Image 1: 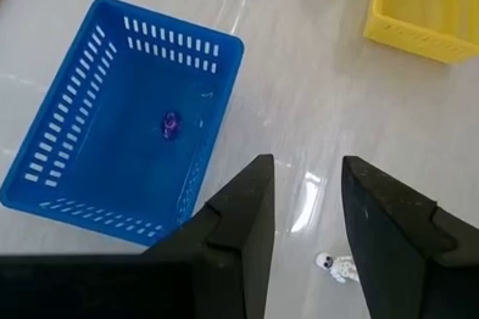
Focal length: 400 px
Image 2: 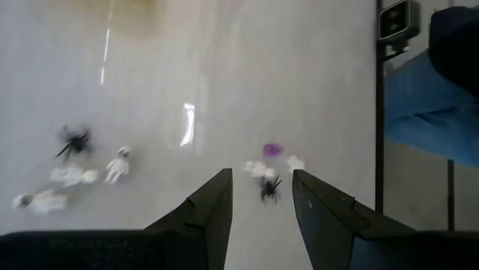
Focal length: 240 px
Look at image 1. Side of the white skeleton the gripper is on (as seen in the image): left
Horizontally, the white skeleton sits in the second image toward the left.
